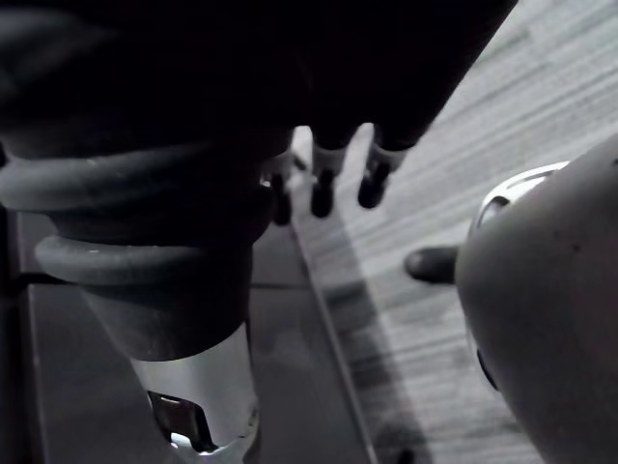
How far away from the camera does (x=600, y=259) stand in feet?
0.37

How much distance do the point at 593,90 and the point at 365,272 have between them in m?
0.46

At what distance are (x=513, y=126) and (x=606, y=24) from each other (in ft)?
0.66

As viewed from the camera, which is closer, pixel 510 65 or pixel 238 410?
pixel 238 410

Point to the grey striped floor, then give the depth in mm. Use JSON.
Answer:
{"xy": [540, 97], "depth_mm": 475}

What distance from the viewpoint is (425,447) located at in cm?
52.1

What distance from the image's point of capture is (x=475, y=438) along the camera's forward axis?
0.49 m

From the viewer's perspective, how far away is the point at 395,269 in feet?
1.85

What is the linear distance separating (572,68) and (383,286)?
46.9cm

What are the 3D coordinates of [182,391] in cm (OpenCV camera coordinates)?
(-3.0, 3.7, 7.2)

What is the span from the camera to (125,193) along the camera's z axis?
0.153 ft

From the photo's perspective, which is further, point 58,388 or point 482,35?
point 58,388

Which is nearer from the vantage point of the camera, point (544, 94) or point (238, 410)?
point (238, 410)

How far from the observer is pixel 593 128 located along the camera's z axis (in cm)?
44.4

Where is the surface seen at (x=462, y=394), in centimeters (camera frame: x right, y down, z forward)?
(27.5, 26.6, 50.0)

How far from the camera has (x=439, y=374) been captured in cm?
51.8

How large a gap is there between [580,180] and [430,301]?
1.463 ft

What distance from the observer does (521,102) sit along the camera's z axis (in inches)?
19.14
